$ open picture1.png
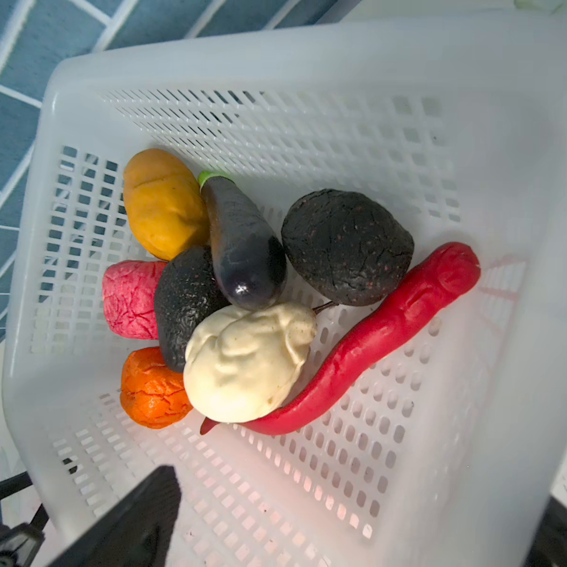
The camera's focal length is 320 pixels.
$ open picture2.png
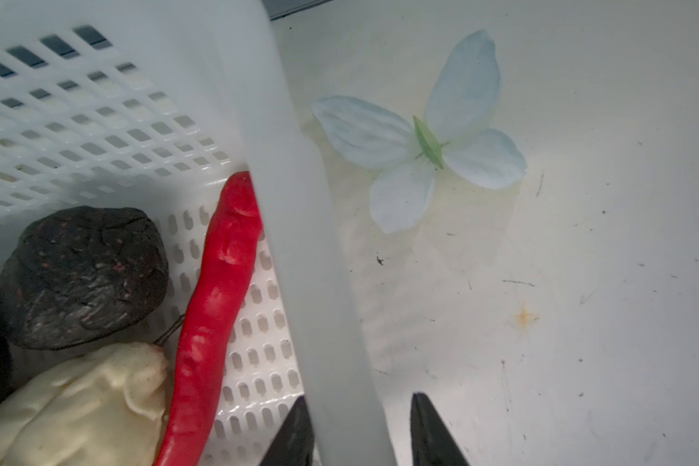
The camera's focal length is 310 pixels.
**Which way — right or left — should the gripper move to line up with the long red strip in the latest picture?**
left

